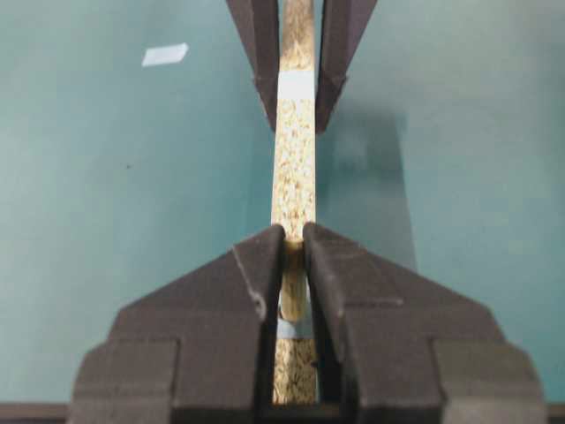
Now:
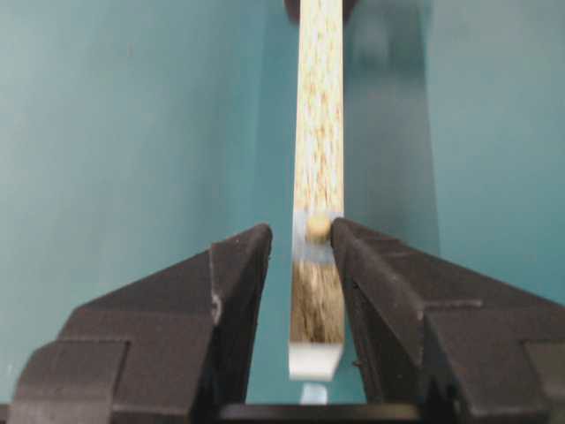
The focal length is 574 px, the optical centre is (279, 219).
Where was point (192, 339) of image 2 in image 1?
on the gripper
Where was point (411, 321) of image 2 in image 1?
on the gripper
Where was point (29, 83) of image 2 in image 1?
[45, 222]
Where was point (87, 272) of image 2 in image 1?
hidden
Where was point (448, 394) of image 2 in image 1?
on the gripper
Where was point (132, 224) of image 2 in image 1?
hidden
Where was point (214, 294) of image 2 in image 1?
on the gripper
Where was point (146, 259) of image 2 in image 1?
hidden
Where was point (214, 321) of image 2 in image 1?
on the gripper
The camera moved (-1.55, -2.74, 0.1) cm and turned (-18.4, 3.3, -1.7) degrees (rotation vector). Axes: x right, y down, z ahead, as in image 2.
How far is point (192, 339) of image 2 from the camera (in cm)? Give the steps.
Match in image 1: it moves with the camera, so can't triangulate
Depth by eye ≈ 8.4 cm
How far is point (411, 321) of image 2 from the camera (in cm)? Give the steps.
Match in image 1: it moves with the camera, so can't triangulate
Depth by eye ≈ 9.2 cm
